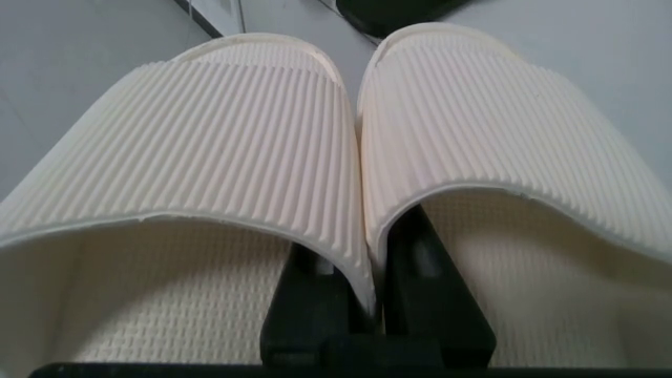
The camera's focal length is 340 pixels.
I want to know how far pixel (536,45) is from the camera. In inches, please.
16.6 in

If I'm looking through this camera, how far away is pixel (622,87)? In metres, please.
0.391 m

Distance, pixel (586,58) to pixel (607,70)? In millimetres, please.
27 mm

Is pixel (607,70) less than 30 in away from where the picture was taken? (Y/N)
Y

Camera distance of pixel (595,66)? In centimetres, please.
40.0 cm

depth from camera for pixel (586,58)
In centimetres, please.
40.3 cm

